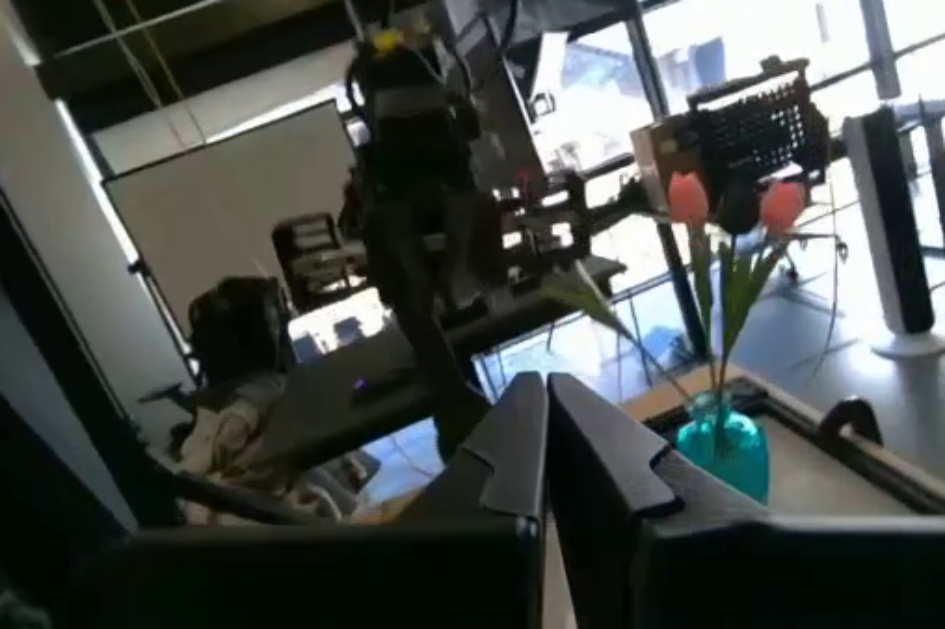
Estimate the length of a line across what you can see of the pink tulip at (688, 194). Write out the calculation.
Physical size: about 4.8 cm
Edges: (688, 173), (688, 226)
Size in pixels = 226 - 173 = 53 px
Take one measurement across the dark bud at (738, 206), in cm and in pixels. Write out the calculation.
Physical size: about 4.5 cm
Edges: (738, 183), (738, 233)
Size in pixels = 233 - 183 = 50 px
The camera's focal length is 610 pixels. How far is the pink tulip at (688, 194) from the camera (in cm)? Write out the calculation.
Depth = focal length * physical size / size in pixels = 610 * 4.8 / 53 = 55.2 cm
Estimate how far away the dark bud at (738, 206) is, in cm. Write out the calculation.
Depth = focal length * physical size / size in pixels = 610 * 4.5 / 50 = 54.9 cm
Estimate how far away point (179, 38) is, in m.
3.148
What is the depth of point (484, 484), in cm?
6.5
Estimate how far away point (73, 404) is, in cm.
63.8
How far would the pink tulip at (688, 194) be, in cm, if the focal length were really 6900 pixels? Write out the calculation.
Depth = focal length * physical size / size in pixels = 6900 * 4.8 / 53 = 624.9 cm
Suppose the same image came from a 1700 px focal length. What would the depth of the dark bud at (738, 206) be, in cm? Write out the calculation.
Depth = focal length * physical size / size in pixels = 1700 * 4.5 / 50 = 153.0 cm
